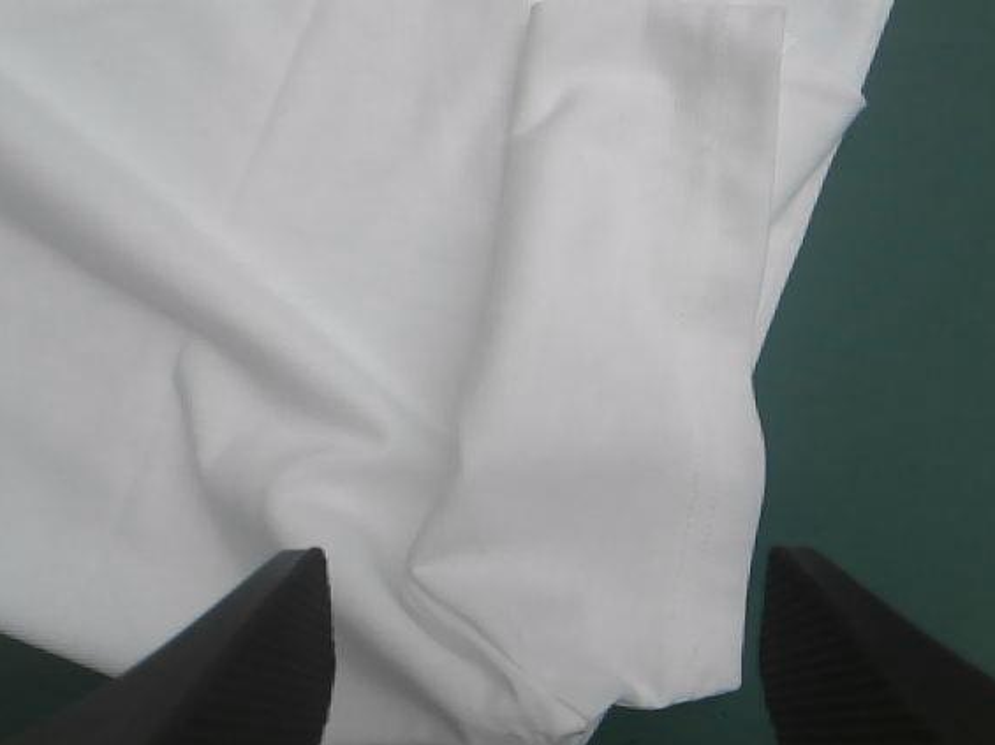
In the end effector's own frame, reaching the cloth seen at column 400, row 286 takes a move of 41 millimeters to the left, 8 millimeters up and 151 millimeters forward.
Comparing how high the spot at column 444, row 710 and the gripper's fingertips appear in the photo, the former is lower.
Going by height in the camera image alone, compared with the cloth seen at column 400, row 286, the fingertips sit lower.
